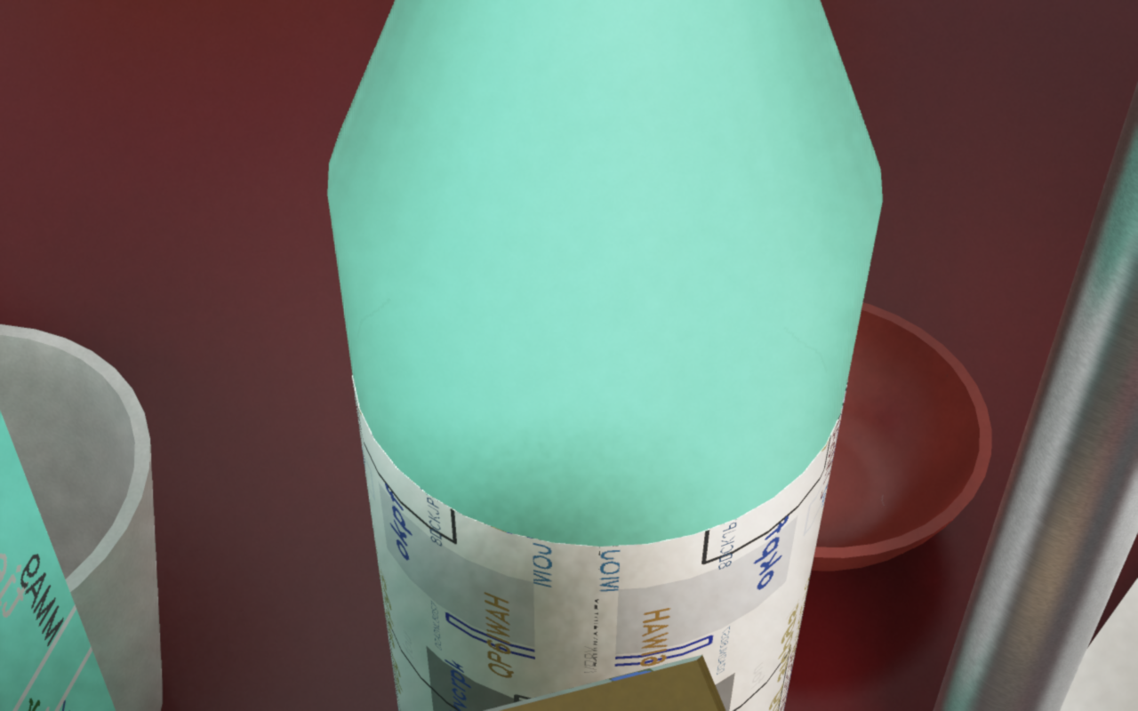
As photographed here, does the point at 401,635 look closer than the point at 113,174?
Yes

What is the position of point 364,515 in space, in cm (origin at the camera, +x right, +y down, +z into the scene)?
(-5.3, 4.2, 40.7)

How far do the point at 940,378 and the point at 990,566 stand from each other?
15.6cm

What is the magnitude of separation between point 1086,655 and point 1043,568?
5.46 inches

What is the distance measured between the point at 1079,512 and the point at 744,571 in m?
0.052

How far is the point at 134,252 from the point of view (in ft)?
1.568

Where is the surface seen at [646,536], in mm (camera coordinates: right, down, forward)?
(11, 25, 213)

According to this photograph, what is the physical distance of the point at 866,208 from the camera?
0.665ft

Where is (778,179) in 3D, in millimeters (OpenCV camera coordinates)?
(25, -21, 186)

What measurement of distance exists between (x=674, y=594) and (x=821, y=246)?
59mm

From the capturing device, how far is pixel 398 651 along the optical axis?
27.1 centimetres

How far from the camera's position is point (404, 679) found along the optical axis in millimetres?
274

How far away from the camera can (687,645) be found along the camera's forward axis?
9.28 inches

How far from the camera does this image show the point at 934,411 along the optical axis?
410 mm

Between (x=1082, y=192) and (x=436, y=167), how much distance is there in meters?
0.363

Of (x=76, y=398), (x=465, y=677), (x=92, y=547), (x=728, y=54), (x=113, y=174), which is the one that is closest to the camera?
(x=728, y=54)

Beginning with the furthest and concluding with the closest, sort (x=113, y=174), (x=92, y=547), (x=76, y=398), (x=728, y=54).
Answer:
1. (x=113, y=174)
2. (x=92, y=547)
3. (x=76, y=398)
4. (x=728, y=54)

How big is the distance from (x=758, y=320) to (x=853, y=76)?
37.2 centimetres

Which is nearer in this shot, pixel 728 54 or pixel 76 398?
pixel 728 54

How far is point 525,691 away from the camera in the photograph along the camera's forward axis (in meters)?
0.244

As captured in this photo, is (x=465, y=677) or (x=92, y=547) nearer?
(x=465, y=677)

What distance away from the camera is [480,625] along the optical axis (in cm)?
23.6

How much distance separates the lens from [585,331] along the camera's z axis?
187 millimetres
